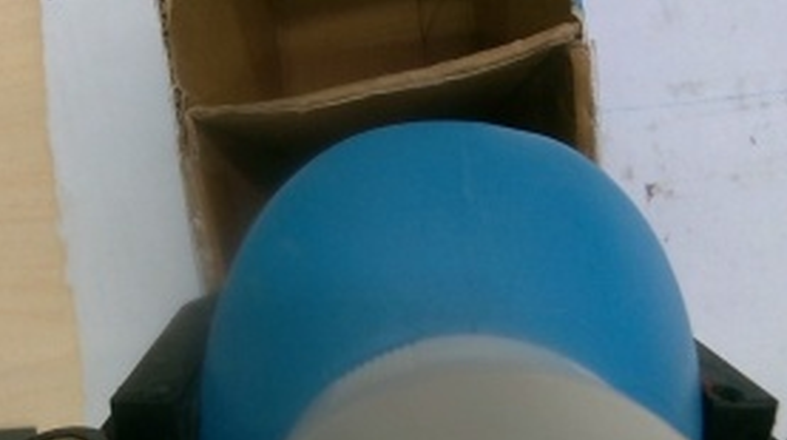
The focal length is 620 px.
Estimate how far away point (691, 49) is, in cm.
29.3
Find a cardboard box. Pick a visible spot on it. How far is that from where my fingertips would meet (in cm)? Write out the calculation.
Where the fingertips would meet: pixel (405, 334), depth ≈ 11.4 cm
Cardboard box: pixel (333, 44), depth ≈ 30.2 cm
Forward = object depth - fingertip depth = 30.2 - 11.4 = 18.8 cm
Right of the fingertips ≈ -1.9 cm
Down from the fingertips ≈ -13.0 cm
Total distance = √(forward² + right² + down²) = √(18.8² + (-1.9)² + (-13.0)²) = 22.9 cm
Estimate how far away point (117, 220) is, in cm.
33.0
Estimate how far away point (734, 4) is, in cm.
28.9
